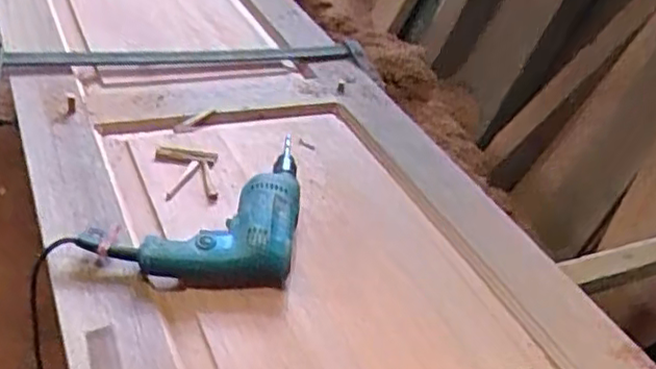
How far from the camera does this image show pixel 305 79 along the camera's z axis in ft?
3.82

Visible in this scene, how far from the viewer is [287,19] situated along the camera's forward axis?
1300mm

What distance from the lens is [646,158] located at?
1332 mm

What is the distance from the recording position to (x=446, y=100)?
1361 millimetres

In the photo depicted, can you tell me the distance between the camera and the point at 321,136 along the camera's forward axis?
106.2 cm

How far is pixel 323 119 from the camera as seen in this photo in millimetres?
1093

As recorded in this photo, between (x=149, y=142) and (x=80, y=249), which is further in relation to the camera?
(x=149, y=142)

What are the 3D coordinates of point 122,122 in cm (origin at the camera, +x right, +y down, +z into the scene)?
(-30.2, -9.1, 99.3)

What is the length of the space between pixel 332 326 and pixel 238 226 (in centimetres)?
16.0

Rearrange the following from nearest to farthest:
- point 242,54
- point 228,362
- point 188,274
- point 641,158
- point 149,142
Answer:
point 228,362 < point 188,274 < point 149,142 < point 242,54 < point 641,158

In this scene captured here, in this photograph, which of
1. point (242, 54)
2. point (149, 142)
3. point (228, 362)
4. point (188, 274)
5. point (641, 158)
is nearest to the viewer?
point (228, 362)

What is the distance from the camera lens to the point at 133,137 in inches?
38.53

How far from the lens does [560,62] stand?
146.7 cm

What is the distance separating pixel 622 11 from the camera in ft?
4.45

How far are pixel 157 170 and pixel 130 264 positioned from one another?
0.21 metres

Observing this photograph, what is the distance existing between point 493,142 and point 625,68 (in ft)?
1.00

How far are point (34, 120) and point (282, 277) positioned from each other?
0.46 m

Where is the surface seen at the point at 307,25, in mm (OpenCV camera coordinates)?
(-39, -308, 1310)

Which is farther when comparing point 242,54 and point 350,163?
point 242,54

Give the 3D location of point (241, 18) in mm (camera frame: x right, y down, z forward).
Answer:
(-180, -343, 1394)

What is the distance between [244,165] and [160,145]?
131 millimetres

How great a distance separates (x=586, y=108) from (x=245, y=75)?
726 millimetres

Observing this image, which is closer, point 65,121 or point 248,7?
point 65,121
